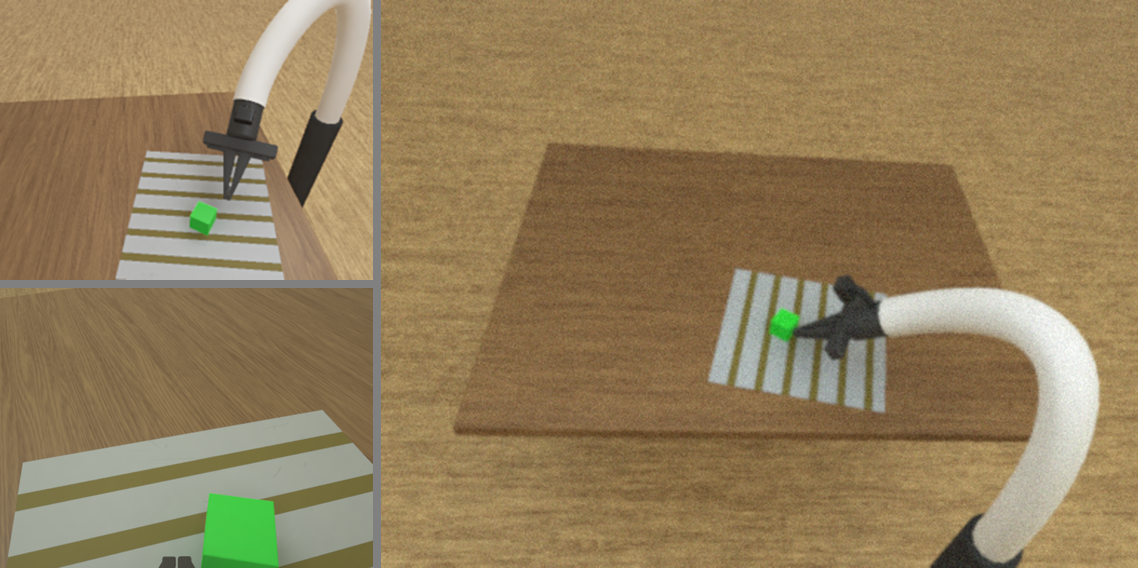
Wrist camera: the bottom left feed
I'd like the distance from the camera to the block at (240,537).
171 mm.
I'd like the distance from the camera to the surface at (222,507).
185 mm.
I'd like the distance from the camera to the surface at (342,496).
241 mm.
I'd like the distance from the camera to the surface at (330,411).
319 mm.
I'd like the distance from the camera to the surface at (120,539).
211 mm.
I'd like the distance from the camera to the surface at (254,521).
179 mm.
